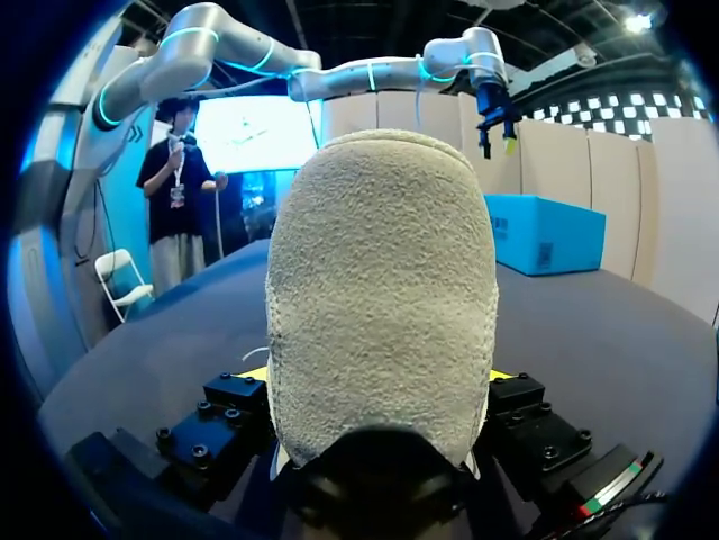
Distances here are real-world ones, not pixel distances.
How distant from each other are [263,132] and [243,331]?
1799 mm

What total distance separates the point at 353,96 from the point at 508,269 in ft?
6.499

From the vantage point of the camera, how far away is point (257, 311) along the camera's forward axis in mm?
247

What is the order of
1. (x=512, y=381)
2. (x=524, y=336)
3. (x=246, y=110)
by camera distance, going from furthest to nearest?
1. (x=246, y=110)
2. (x=524, y=336)
3. (x=512, y=381)

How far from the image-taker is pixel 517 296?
0.277 m

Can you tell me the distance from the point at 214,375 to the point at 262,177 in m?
2.138

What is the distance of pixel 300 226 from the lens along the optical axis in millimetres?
56

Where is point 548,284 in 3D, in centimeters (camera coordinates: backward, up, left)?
(-31.7, -1.2, -28.8)

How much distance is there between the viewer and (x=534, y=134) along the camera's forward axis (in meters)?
1.583

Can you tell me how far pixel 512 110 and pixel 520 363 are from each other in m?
0.517

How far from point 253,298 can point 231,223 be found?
1.892 meters

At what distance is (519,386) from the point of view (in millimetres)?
71

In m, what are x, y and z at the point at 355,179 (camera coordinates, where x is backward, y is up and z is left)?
(-0.054, 0.023, 0.005)

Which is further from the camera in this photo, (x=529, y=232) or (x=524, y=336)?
(x=529, y=232)

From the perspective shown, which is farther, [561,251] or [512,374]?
[561,251]

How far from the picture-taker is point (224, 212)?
160.2 centimetres

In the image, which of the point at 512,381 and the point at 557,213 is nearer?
the point at 512,381

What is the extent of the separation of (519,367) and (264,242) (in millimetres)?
803

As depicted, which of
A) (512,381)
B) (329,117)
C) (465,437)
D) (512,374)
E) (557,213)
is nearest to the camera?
(465,437)

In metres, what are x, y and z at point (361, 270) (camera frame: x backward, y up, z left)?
(-0.053, 0.001, 0.003)

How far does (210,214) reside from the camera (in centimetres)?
148.9

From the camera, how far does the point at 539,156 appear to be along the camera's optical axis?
5.328 feet

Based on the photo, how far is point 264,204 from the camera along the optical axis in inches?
75.34
